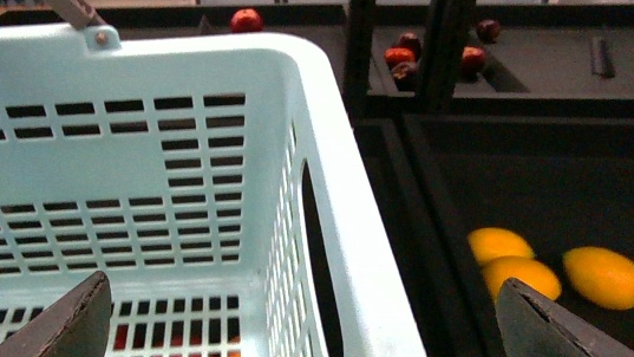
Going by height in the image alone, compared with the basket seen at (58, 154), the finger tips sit lower.
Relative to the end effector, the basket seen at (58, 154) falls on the left.
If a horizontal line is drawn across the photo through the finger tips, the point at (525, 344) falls below it.
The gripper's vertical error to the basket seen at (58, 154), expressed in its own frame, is 6 cm down.
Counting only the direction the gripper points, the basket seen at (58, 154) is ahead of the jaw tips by 18 cm.
